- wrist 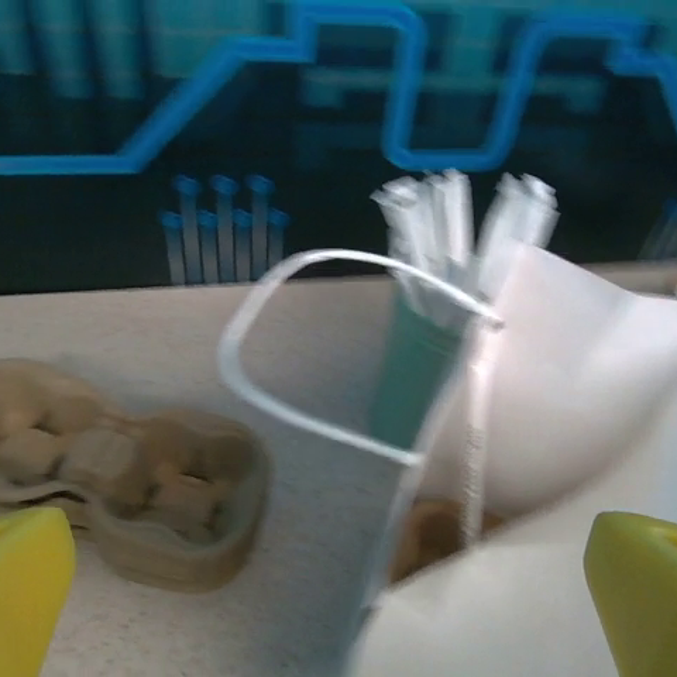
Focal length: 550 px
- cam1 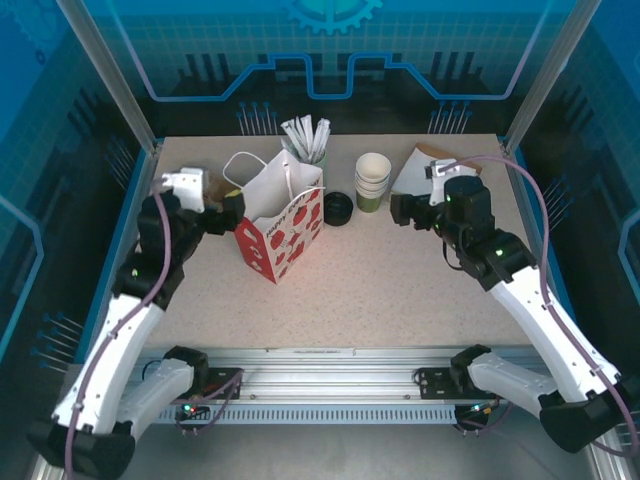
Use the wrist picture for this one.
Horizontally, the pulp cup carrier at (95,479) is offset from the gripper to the left.
